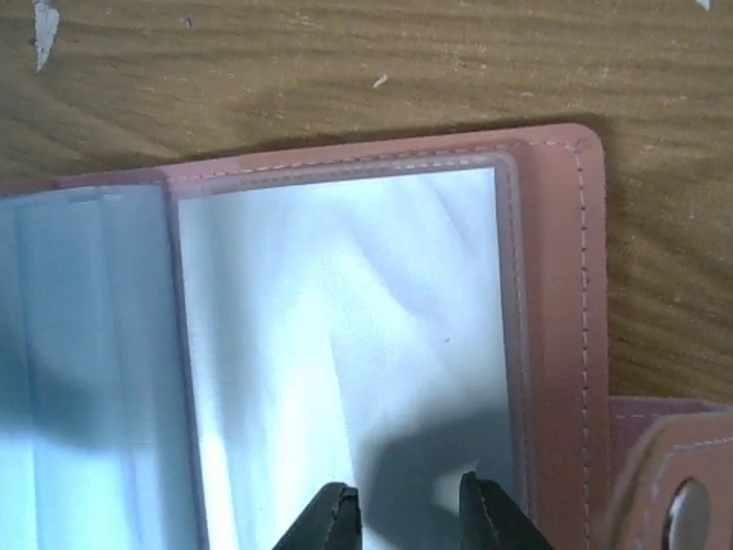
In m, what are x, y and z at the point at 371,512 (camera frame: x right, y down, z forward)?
(0.001, 0.041, 0.100)

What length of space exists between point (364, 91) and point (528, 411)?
5.9 centimetres

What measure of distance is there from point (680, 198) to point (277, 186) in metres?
0.06

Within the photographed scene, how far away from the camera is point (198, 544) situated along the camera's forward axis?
0.377 feet

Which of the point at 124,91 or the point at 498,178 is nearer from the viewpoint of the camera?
the point at 498,178

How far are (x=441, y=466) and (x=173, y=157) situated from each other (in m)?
0.07

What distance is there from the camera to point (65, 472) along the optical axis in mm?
116

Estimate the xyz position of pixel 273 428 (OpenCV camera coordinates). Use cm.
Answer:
(-1.7, 2.8, 10.8)

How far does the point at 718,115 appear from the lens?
0.08 metres

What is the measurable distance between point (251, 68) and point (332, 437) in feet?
0.22

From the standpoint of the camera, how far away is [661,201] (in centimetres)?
8.7

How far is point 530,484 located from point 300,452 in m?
0.04

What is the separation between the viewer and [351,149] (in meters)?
0.10

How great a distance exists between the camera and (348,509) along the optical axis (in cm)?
8.5

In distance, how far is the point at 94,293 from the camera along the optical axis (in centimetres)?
11.1

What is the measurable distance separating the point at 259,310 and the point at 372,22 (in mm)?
52

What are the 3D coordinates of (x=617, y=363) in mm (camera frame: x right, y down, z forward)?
(39, 14, 90)

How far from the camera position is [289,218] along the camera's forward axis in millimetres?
102

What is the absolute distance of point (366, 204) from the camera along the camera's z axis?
0.10 metres

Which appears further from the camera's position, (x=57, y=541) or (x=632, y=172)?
(x=57, y=541)

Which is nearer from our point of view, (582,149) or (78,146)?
(582,149)
